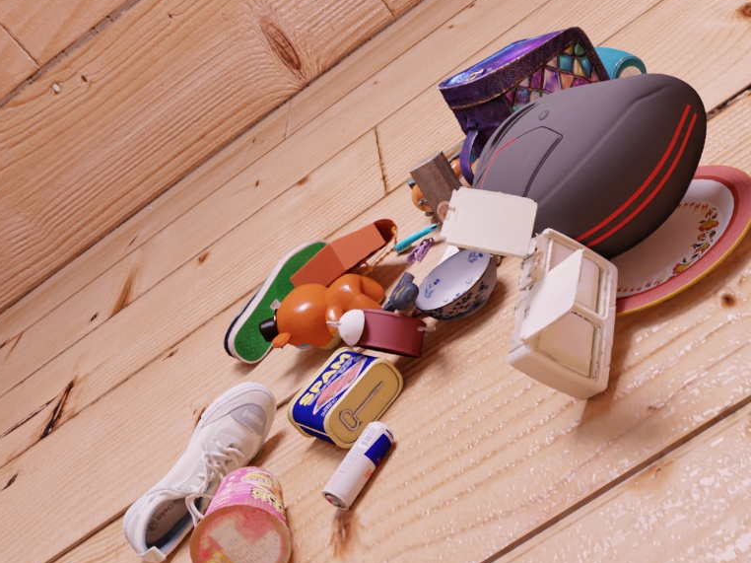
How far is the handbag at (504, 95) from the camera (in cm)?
115.4
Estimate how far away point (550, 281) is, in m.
0.730
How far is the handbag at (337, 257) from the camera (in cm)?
133.2
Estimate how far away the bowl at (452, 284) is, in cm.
108.8
